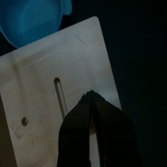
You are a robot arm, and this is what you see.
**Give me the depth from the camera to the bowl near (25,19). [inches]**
9.9 in.

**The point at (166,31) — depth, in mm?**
259 mm.

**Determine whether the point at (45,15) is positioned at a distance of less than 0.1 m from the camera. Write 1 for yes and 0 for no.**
0

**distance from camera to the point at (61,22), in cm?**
21.3 cm.

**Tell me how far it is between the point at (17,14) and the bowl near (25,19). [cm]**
1.6 cm.

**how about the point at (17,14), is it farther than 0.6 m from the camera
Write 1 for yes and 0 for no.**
0

